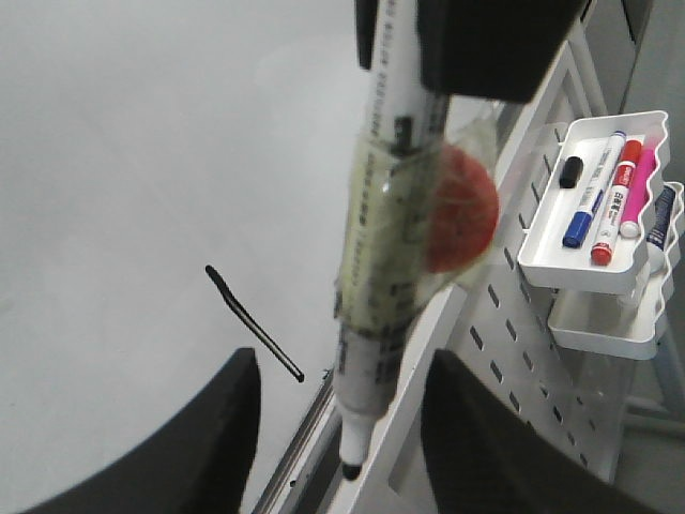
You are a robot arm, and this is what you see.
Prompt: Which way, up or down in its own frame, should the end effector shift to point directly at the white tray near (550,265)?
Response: Move down.

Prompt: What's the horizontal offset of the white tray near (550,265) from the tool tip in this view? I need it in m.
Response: Just about 0.172 m right.

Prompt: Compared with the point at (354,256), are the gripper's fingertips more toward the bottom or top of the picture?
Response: The gripper's fingertips are nearer the bottom of the picture than the point at (354,256).

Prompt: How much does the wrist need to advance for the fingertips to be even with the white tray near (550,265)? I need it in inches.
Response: About 11.6 in.

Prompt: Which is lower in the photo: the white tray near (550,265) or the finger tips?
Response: The finger tips are lower in the photo.

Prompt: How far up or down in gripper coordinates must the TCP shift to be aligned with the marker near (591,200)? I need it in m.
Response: Go 0.065 m down.

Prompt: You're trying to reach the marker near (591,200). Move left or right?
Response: Right, I think.

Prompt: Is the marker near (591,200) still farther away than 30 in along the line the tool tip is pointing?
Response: Nope

